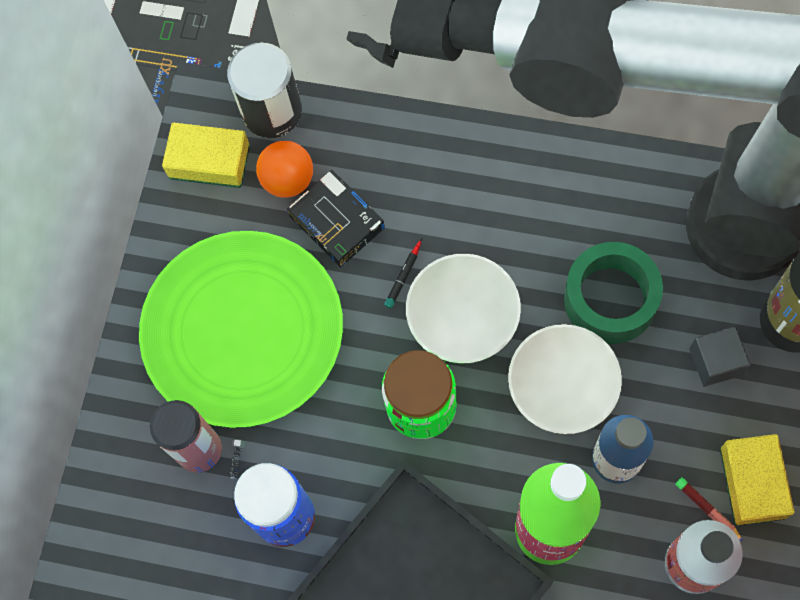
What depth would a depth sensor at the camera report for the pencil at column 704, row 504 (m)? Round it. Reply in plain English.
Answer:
Around 1.4 m.
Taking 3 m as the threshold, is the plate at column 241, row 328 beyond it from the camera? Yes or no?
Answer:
no
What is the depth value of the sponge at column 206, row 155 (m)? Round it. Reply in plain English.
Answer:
Close to 1.6 m.
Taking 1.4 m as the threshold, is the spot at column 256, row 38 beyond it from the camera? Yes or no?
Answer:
yes
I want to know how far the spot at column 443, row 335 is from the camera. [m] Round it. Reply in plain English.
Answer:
1.5 m, roughly.
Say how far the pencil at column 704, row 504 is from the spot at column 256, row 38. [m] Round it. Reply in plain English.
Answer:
Looks like 1.5 m.
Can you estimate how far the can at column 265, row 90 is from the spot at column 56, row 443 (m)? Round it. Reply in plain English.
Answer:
Just about 0.5 m.
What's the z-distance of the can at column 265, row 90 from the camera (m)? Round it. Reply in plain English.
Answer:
Around 1.5 m.
